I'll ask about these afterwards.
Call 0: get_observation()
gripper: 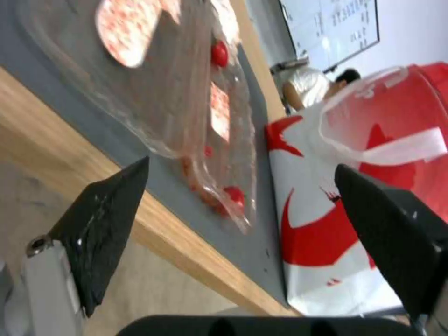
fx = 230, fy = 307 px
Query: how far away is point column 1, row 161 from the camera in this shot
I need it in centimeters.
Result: About 10.8 centimeters.
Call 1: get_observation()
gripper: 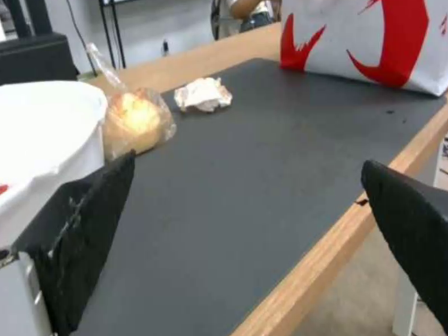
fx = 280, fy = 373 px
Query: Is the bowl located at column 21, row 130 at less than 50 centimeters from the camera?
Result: Yes.
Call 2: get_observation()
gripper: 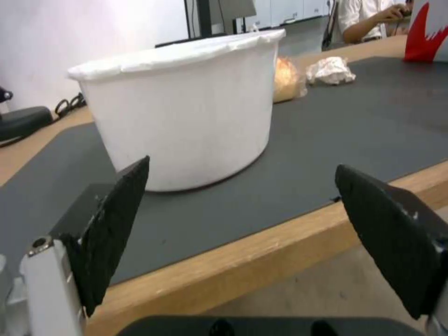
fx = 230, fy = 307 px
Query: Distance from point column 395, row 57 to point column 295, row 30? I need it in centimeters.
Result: About 281.9 centimeters.
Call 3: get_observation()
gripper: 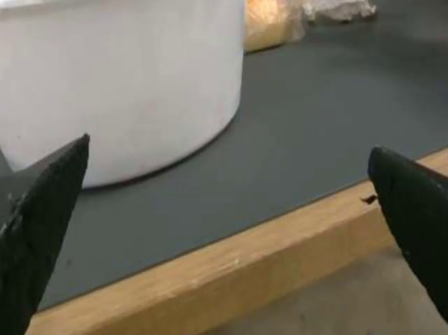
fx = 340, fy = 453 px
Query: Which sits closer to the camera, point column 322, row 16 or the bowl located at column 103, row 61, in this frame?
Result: The bowl located at column 103, row 61.
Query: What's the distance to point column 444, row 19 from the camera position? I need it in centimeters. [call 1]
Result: About 35.7 centimeters.
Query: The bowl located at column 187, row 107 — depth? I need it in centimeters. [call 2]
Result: About 18.1 centimeters.
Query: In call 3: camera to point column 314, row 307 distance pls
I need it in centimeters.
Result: About 116.2 centimeters.
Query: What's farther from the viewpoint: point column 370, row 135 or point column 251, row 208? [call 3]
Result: Point column 370, row 135.
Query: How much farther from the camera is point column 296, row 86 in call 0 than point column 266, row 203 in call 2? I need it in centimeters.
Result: 188.7 centimeters.
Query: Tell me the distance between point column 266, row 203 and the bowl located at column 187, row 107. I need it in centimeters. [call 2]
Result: About 8.7 centimeters.
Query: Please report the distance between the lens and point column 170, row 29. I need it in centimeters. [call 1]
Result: About 312.3 centimeters.
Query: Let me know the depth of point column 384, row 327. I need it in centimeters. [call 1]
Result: About 103.9 centimeters.
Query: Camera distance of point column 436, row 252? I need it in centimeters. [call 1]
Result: About 8.4 centimeters.
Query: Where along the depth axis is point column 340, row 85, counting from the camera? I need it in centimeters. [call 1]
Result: About 48.9 centimeters.
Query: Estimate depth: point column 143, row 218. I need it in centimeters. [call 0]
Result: About 15.2 centimeters.
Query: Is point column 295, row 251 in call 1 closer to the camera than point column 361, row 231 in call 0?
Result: No.
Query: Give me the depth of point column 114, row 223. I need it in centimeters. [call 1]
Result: About 10.4 centimeters.
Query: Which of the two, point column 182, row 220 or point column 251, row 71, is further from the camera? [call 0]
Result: Point column 251, row 71.
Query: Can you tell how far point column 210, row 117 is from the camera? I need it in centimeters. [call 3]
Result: About 23.0 centimeters.
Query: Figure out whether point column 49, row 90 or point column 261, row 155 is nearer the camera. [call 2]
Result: Point column 261, row 155.
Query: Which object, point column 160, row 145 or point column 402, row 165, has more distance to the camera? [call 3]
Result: Point column 160, row 145.
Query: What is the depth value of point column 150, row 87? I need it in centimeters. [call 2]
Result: About 17.1 centimeters.
